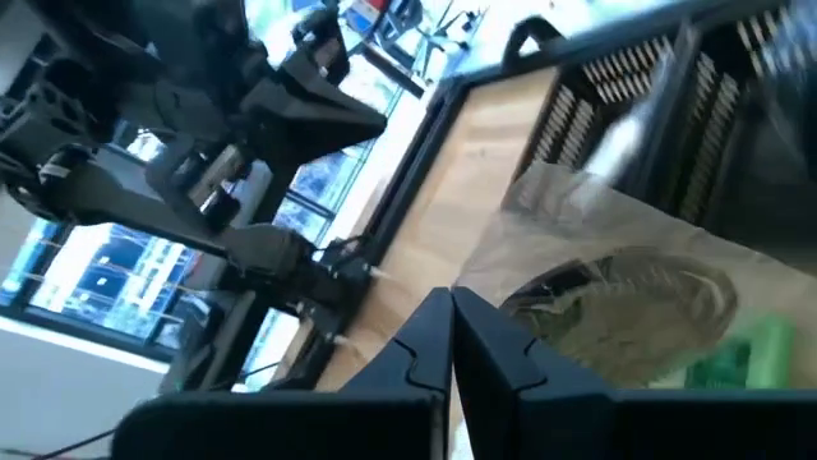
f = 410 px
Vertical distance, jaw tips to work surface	185 millimeters
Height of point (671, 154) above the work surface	39 millimeters
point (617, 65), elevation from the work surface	33 millimeters
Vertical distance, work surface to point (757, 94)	0 millimeters
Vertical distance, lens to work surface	249 millimeters
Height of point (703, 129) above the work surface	22 millimeters
